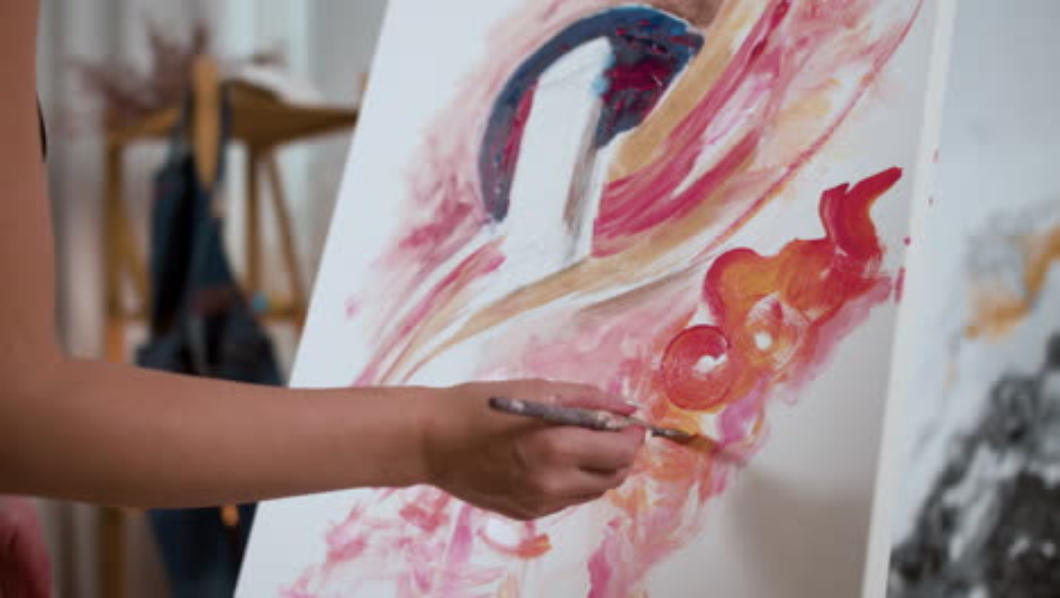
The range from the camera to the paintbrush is 36.4 inches.
